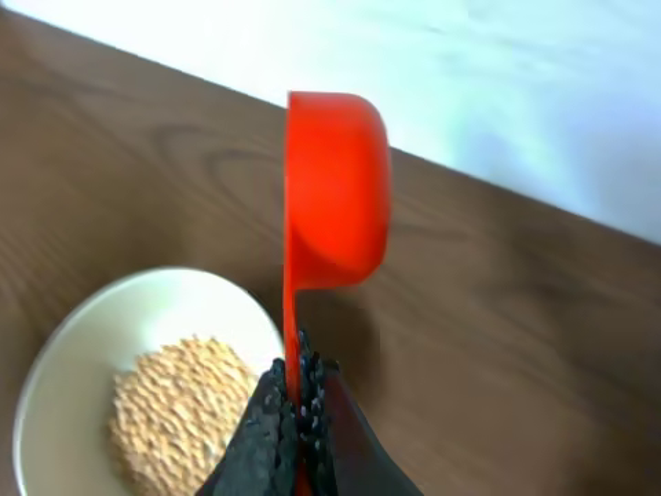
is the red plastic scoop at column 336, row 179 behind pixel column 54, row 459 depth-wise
No
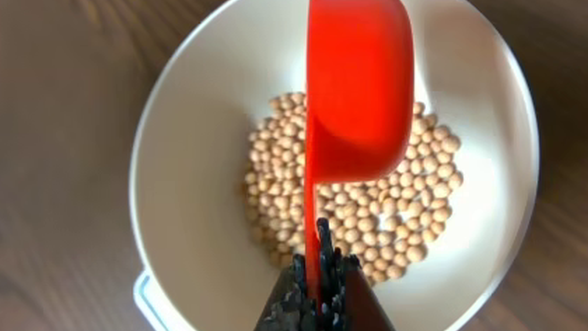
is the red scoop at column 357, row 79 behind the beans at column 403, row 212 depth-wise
No
